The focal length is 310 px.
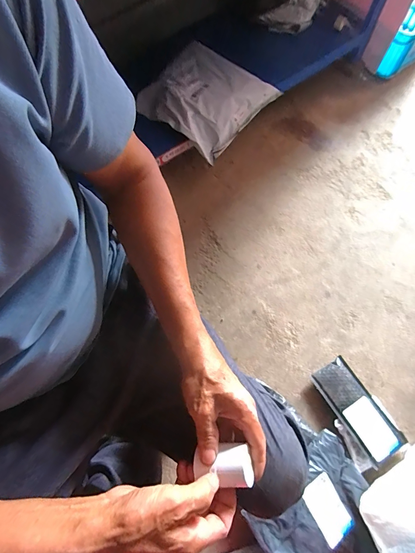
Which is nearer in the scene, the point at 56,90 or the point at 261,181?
the point at 56,90

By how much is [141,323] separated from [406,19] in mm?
2100

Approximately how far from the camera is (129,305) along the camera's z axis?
451 mm

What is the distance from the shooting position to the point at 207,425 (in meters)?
0.336

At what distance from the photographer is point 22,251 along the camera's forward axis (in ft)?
0.788

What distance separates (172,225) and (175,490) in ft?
0.922

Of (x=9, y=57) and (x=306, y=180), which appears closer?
(x=9, y=57)

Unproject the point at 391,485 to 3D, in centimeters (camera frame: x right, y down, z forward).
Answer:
(40.7, 46.3, 68.8)

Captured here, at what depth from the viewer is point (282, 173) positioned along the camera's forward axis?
3.629 ft

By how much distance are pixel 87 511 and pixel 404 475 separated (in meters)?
0.747

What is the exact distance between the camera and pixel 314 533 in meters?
0.655

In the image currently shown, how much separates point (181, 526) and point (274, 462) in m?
0.136

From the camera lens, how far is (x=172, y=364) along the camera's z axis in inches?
17.29

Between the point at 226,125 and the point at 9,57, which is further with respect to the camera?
the point at 226,125

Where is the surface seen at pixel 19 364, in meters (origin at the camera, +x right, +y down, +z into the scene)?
(-0.178, 0.084, 0.295)

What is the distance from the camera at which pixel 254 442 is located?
0.349 meters

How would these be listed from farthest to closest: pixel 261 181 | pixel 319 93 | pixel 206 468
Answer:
pixel 319 93, pixel 261 181, pixel 206 468

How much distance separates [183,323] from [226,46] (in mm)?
1548

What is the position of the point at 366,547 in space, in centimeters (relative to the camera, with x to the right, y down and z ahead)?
(34.7, 59.1, 67.8)

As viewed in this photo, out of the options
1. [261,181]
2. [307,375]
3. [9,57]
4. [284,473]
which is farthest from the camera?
[261,181]

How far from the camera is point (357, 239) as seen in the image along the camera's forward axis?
1020 millimetres

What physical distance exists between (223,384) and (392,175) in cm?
113.1

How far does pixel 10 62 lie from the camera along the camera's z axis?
184 mm
